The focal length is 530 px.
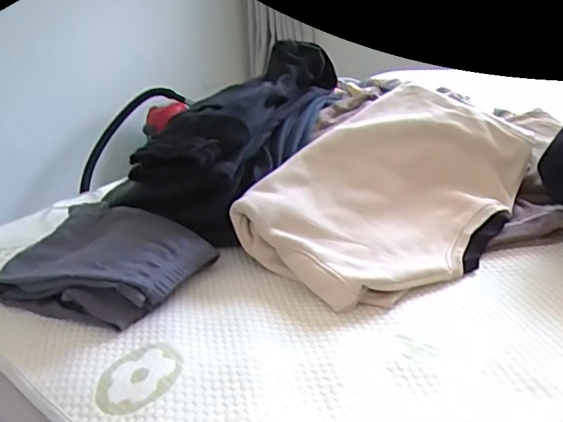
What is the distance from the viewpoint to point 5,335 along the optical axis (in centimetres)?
70.3

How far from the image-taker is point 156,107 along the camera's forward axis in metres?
2.169

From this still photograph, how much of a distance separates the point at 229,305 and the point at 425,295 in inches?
10.40

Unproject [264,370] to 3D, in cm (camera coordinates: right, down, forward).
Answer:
(-1.9, 17.7, 58.8)

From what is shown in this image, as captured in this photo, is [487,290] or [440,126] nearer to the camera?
[487,290]

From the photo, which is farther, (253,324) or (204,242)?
(204,242)

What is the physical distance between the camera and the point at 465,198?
865 mm

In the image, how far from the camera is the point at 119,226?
31.73 inches

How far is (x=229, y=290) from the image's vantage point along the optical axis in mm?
757

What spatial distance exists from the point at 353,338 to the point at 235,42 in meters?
2.393

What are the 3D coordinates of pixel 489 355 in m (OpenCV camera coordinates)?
(0.230, 0.160, 0.596)

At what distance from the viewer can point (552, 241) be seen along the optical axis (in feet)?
2.652

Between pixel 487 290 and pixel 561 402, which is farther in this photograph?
pixel 487 290

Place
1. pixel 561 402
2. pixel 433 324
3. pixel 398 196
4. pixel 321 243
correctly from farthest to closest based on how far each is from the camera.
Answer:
pixel 398 196
pixel 321 243
pixel 433 324
pixel 561 402

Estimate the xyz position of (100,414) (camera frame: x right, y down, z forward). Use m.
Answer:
(-0.191, 0.214, 0.553)

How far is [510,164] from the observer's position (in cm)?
89.9

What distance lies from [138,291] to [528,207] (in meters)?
0.643

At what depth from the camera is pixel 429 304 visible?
0.698 m

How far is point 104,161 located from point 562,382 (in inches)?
73.96

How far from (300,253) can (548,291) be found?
0.327 metres

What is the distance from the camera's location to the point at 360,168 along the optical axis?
0.877 metres

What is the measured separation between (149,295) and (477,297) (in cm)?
42.7

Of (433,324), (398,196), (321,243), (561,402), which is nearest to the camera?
(561,402)
